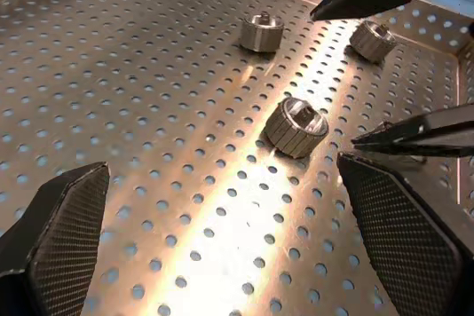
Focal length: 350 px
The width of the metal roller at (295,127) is 0.035 m.
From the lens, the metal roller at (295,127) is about 0.222 m away.
